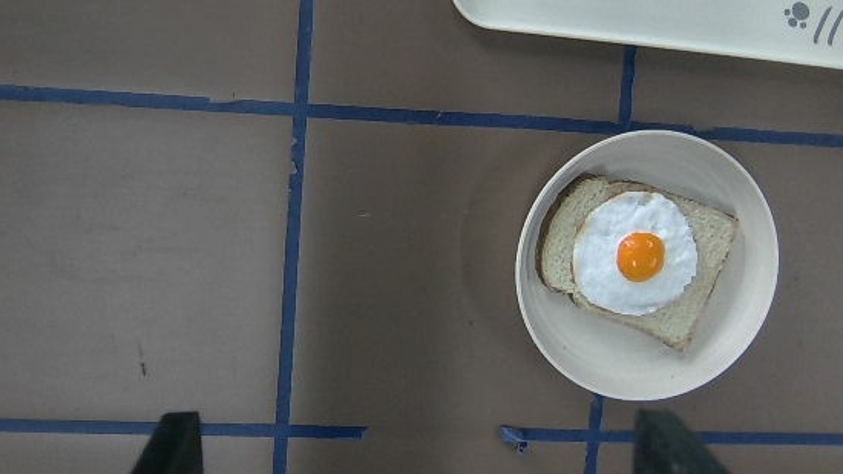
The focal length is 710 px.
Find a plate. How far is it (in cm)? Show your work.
Pixel: (606, 356)
Endpoints: (646, 131), (646, 399)
Size in the image = 399 - 131 = 268 px
True size ≈ 20.0 cm
Distance from the camera = focal length × true size / size in the image = 710 × 20.0 / 268 = 53.0 cm
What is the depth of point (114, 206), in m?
0.505
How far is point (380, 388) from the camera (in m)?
0.534
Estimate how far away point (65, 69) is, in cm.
49.4
